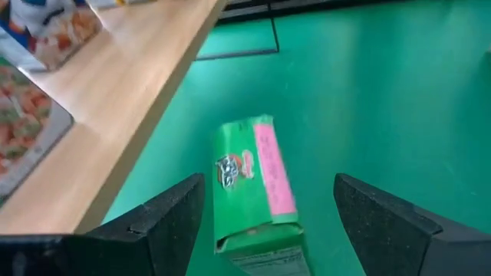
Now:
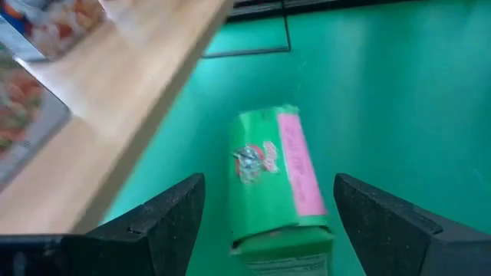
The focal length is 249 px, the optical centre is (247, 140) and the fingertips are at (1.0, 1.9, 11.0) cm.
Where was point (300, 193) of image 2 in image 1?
[274, 195]
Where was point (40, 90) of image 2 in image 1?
[47, 101]
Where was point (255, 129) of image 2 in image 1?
[234, 139]
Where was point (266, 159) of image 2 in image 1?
[244, 166]
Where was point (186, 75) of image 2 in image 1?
[179, 81]
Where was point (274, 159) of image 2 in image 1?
[251, 166]
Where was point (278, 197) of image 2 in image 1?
[255, 199]
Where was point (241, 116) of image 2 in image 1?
[222, 127]
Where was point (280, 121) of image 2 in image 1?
[256, 132]
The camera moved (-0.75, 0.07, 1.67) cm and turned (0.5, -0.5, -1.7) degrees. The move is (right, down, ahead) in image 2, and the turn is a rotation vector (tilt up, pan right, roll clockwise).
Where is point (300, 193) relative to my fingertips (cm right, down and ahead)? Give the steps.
Same point in image 1: (274, 195)
Lens distortion: small
With the camera's turn undone = (274, 195) rotated by (-0.5, 0.5, 1.7) degrees = (275, 198)
Shift in x = 275 - 300 = -25 px
Pixels from centre = 275 - 247 = 28 px
Depth = (focal length * move right - pixels from centre * move ahead) / shift = (249 * (-0.75) - 28 * 1.67) / (-25) = (-186.75 - 46.76) / (-25) = -233.51 / (-25) = 9.3 cm
Right of the camera = (x - centre x) * depth / focal length = (300 - 247) * 9.3 / 249 = 2.0 cm
Down from the camera = (y - centre y) * depth / focal length = (193 - 140) * 9.3 / 249 = 2.0 cm
Offset = (right, down, depth) - fingertips = (2.0, 2.0, 9.3) - (1.0, 1.9, 11.0) = (1.0, 0.1, -1.7) cm
Between the fingers? yes
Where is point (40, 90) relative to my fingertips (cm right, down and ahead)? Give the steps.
Same point in image 1: (47, 101)
Lens distortion: small
With the camera's turn undone = (47, 101) rotated by (-0.5, 0.5, 1.7) degrees = (52, 98)
Shift in x = 52 - 40 = 12 px
Pixels from centre = 52 - 247 = -195 px
Depth = (focal length * move right - pixels from centre * move ahead) / shift = (249 * (-0.75) - (-195) * 1.67) / 12 = (-186.75 - (-325.65)) / 12 = 138.9 / 12 = 11.6 cm
Right of the camera ≈ -9.8 cm
Down from the camera ≈ -2.3 cm
Offset = (right, down, depth) - fingertips = (-9.8, -2.3, 11.6) - (1.0, 1.9, 11.0) = (-10.8, -4.2, 0.6) cm
Between the fingers? no
